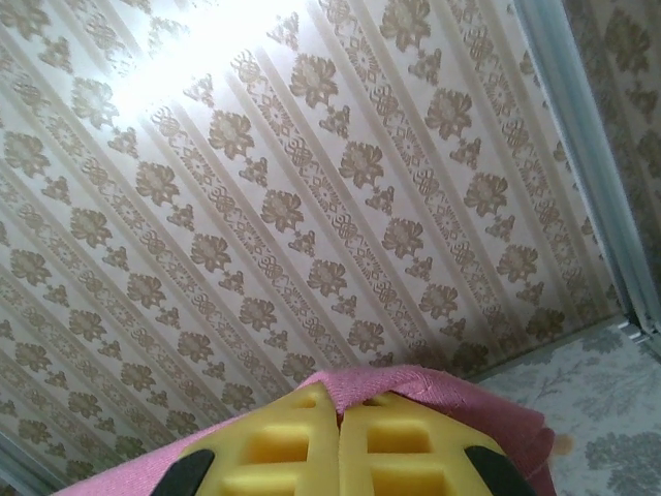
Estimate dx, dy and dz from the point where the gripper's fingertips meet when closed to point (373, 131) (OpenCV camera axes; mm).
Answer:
(56, -201, 483)

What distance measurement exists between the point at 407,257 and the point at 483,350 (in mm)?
236

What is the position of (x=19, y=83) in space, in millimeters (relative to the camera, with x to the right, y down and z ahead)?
(-439, -230, 557)

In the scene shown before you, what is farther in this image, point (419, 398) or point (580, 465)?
point (580, 465)

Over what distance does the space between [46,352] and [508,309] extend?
2.760 ft

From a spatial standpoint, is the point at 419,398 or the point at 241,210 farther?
the point at 241,210

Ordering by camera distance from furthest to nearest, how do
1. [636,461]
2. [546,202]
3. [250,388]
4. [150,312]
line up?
1. [250,388]
2. [150,312]
3. [546,202]
4. [636,461]

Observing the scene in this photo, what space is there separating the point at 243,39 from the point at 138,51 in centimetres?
14.4

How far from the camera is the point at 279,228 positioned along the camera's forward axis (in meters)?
0.64

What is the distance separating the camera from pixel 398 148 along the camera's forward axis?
0.58m

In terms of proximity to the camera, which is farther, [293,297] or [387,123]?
[293,297]

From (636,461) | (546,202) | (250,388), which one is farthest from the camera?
(250,388)

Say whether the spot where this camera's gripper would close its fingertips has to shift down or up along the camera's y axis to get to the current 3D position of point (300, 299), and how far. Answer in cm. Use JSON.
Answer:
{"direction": "down", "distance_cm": 5.2}

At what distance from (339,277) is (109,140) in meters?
0.41

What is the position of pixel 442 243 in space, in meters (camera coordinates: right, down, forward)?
(0.174, -0.007, 0.643)

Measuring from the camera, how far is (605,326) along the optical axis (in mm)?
662

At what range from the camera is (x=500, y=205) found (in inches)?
24.26

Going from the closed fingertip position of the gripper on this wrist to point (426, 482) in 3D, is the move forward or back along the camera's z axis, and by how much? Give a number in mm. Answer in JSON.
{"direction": "back", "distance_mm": 34}

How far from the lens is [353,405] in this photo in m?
0.08

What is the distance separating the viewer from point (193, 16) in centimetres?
52.2

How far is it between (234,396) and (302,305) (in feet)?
0.81

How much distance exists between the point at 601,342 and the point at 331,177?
1.642 feet

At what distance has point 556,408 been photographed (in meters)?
0.59

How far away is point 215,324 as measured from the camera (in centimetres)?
71.3

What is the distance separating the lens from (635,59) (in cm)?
40.5

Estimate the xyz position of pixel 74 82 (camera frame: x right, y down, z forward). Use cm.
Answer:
(-36.1, -23.1, 55.6)

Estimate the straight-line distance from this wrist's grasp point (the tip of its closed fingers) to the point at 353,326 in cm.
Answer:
62.3
